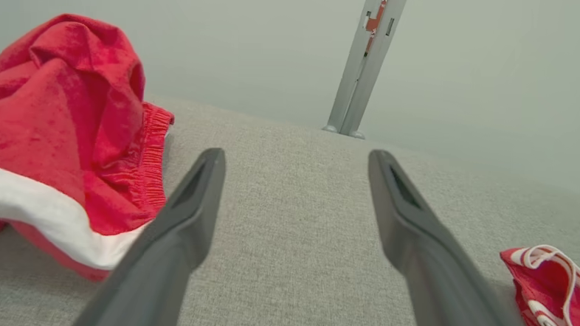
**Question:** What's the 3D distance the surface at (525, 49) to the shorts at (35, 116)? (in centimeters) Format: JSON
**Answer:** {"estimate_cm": 86.2}

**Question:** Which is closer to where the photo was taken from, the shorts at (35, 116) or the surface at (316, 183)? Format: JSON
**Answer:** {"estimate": "shorts at (35, 116)"}

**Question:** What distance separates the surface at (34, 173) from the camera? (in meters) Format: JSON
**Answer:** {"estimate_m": 0.178}

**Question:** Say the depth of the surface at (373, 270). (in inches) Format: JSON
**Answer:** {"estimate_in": 11.0}

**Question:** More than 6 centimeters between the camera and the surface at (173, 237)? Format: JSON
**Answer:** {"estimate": true}

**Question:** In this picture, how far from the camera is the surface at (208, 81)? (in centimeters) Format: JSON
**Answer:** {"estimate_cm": 77.0}

